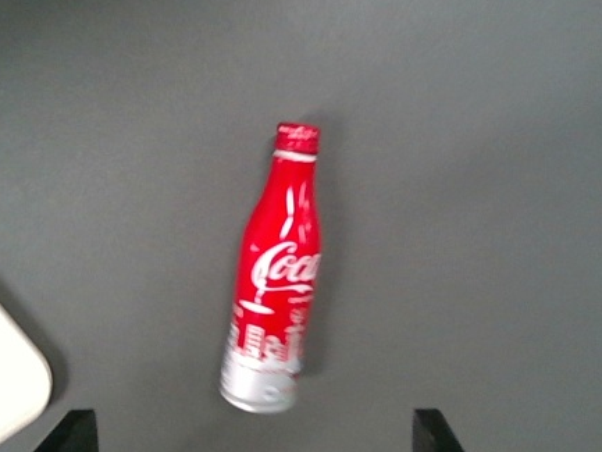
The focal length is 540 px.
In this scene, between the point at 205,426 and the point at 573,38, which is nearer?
the point at 573,38

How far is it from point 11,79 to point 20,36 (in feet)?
0.093

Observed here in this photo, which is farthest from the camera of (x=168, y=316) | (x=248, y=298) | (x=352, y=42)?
(x=168, y=316)

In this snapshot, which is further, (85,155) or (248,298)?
(85,155)

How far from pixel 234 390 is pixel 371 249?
0.135m

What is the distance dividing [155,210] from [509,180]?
0.248 meters

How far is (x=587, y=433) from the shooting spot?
1.369ft

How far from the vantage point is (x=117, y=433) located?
39.3 cm

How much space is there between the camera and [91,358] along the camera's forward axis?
38.2 centimetres

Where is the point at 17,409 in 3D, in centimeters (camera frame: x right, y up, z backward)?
(-20.9, -13.5, -38.2)

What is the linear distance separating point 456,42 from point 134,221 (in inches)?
9.86

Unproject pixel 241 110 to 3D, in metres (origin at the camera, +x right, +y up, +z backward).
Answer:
(-0.040, 0.078, -0.361)

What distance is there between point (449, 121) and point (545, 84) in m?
0.070

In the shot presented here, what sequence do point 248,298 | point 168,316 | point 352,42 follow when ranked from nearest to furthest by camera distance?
point 248,298 → point 352,42 → point 168,316

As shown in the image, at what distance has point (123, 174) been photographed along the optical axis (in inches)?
14.28

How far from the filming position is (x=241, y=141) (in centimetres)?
36.4

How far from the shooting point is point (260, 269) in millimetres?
324

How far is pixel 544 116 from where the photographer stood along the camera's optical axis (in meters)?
0.375

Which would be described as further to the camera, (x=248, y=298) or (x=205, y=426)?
(x=205, y=426)

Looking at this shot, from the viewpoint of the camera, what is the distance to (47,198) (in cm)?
36.2

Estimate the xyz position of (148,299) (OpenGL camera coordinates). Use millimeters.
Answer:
(-109, -53, -379)

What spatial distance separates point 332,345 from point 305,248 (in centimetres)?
10.2

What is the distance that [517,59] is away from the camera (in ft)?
1.204
